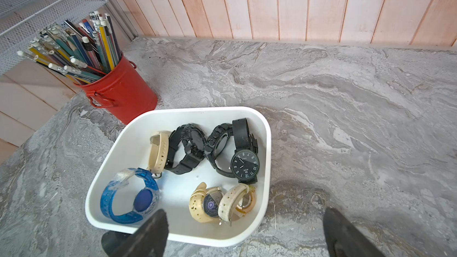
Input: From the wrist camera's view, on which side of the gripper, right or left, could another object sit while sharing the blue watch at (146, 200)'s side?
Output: left
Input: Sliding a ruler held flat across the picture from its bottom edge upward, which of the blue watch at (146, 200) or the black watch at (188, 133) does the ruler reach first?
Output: the blue watch
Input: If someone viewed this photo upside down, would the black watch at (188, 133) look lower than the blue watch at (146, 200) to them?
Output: yes
